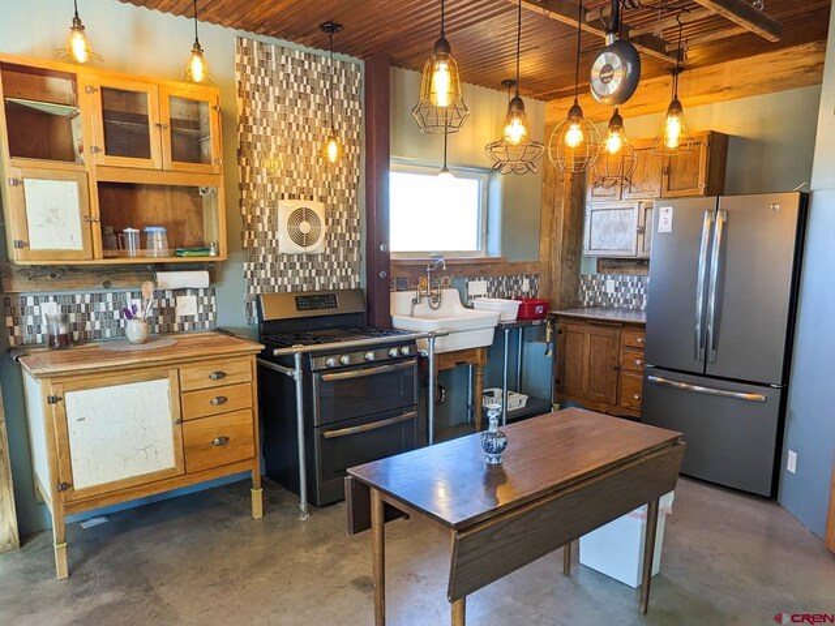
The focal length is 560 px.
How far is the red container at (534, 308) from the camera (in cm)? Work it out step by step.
Edges: (518, 308), (549, 308)
Physical size ≈ 25.3 cm
Size in the image = 549 - 518 = 31 px
Distance = focal length · physical size / size in the image = 560 · 25.3 / 31 = 457.0 cm
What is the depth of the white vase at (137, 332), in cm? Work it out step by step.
Edges: (138, 318), (138, 344)
Physical size ≈ 13.1 cm
Size in the image = 344 - 318 = 26 px
Distance = focal length · physical size / size in the image = 560 · 13.1 / 26 = 282.2 cm
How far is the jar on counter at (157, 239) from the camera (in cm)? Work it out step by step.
Edges: (156, 226), (156, 257)
Physical size ≈ 16.7 cm
Size in the image = 257 - 226 = 31 px
Distance = focal length · physical size / size in the image = 560 · 16.7 / 31 = 301.7 cm
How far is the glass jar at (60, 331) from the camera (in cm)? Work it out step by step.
Edges: (59, 312), (59, 348)
Physical size ≈ 17.7 cm
Size in the image = 348 - 312 = 36 px
Distance = focal length · physical size / size in the image = 560 · 17.7 / 36 = 275.3 cm
